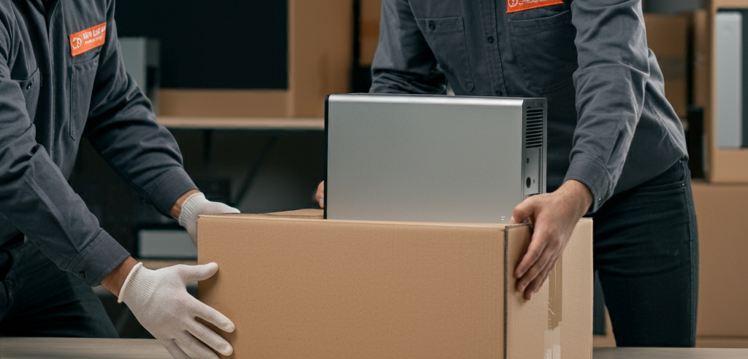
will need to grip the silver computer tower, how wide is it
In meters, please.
About 0.17m.
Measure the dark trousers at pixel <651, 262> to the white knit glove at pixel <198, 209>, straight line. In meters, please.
~0.83m
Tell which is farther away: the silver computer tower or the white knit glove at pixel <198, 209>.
That's the white knit glove.
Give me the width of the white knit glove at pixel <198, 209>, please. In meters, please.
Best guess: 0.10m.
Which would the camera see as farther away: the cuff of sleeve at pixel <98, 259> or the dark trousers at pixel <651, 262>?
the dark trousers
